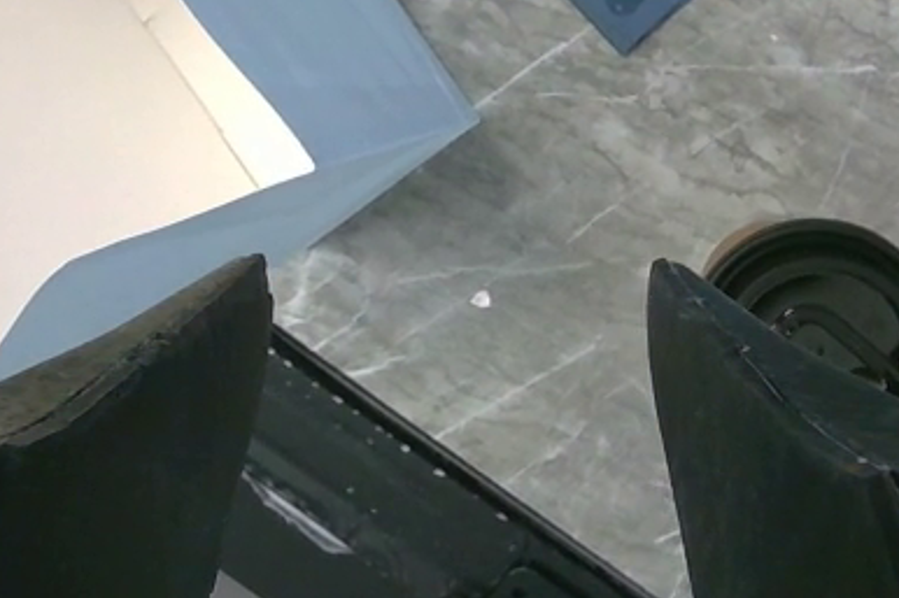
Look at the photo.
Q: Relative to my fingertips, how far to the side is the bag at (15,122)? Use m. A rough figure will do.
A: The left/right gap between the gripper fingers and the bag at (15,122) measures 0.15 m to the left.
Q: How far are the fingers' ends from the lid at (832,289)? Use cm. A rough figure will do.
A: Measured from the fingertips, the lid at (832,289) is 21 cm away.
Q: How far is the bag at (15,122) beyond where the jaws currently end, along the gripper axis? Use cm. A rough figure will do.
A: Ignoring sideways offset, the bag at (15,122) is ahead of the fingertips along the tool axis by 11 cm.
